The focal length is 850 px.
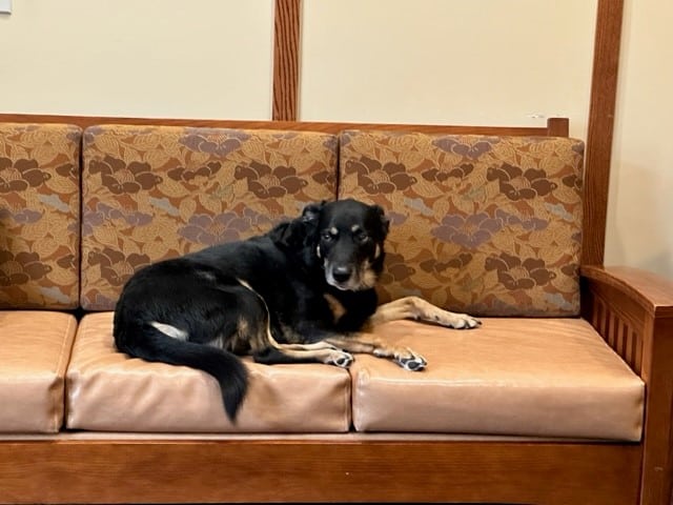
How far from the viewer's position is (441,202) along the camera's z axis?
275 cm

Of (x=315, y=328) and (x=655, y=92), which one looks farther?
(x=655, y=92)

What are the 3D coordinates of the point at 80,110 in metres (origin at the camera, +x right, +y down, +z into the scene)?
(-0.89, -0.49, 2.95)

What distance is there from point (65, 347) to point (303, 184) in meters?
0.90

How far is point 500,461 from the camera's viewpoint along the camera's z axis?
7.20ft

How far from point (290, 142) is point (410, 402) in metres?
1.02

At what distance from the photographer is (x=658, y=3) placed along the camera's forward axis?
302 cm

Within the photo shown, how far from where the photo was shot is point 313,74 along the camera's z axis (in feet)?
9.87

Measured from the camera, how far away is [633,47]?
120 inches

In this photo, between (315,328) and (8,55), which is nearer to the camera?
(315,328)

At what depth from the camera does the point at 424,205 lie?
9.01ft

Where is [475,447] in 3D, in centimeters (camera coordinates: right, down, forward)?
(36, 51, 219)

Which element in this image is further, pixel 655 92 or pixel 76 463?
pixel 655 92

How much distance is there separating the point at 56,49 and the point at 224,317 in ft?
4.20

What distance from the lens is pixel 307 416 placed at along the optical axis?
2.13m

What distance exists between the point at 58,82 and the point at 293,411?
1532 mm

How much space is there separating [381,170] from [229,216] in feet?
1.68

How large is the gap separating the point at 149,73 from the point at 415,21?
954 mm

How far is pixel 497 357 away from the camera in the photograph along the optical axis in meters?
2.28

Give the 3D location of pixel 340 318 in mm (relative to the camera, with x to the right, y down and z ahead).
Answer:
(11, 195, 2504)

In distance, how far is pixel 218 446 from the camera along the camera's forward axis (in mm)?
2141
